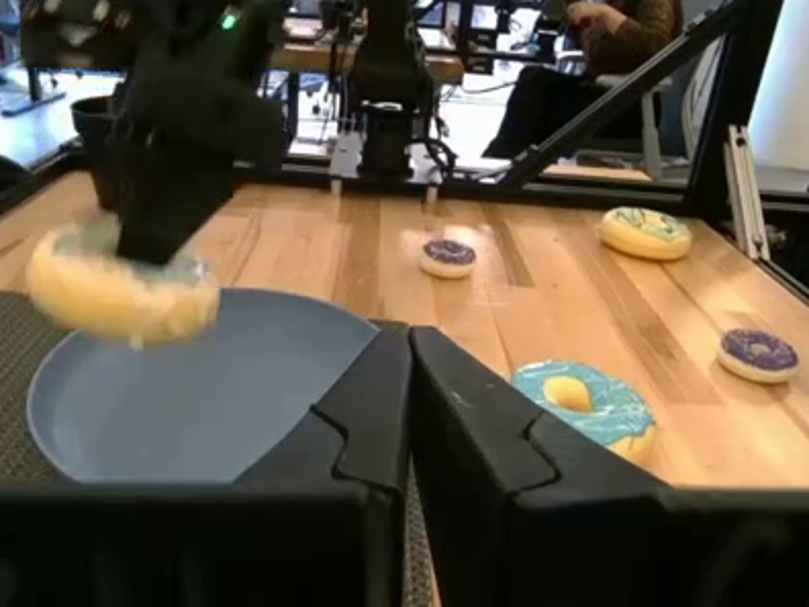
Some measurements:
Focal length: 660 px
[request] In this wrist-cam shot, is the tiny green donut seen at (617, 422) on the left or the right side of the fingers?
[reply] right
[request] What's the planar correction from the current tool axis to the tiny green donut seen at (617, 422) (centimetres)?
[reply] 12.6 right, then 14.6 down
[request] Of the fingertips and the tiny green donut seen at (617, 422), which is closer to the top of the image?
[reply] the fingertips
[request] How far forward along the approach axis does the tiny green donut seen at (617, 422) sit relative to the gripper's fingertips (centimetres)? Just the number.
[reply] 19.3
